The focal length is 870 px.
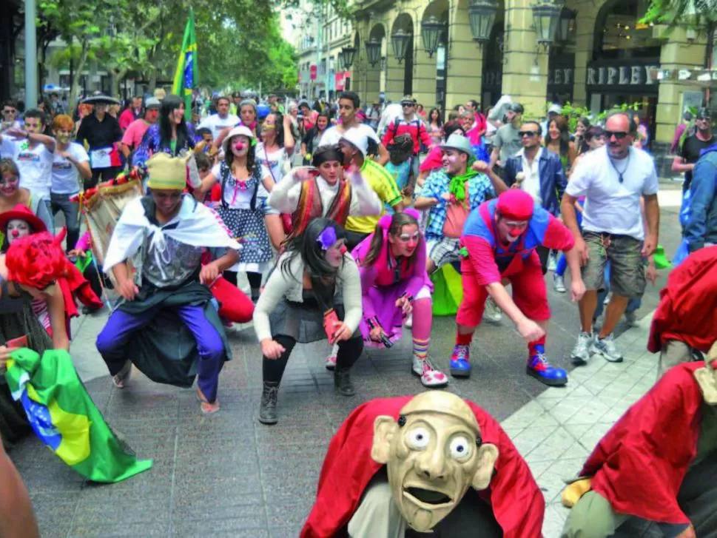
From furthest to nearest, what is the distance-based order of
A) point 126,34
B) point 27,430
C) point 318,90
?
point 318,90 → point 126,34 → point 27,430

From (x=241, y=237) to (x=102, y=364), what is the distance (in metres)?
1.81

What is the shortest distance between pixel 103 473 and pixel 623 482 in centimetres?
269

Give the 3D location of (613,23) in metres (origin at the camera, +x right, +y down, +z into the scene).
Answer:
(7.17, -6.90, 24.57)

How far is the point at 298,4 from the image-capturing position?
30.3 meters

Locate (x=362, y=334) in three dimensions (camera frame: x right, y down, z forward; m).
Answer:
(0.03, 0.46, 6.08)

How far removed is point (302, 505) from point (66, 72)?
5772 cm

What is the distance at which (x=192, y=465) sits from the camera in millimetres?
4898

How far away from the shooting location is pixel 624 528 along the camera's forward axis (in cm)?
352

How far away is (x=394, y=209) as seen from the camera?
7574mm

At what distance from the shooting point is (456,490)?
8.75 ft

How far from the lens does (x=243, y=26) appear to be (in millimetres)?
29092

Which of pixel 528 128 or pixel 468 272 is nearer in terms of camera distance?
pixel 468 272

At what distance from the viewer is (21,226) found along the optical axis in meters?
5.28

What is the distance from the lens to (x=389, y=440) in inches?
109

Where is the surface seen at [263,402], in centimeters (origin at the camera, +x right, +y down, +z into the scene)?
(-61, 86, 561)

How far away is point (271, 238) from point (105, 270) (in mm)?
1734

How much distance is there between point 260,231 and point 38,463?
347 centimetres

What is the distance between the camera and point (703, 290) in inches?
158

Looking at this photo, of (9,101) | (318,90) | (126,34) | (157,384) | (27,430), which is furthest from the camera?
(318,90)

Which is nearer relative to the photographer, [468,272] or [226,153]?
[468,272]

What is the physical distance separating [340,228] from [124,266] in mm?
1401

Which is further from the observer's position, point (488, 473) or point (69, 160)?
point (69, 160)
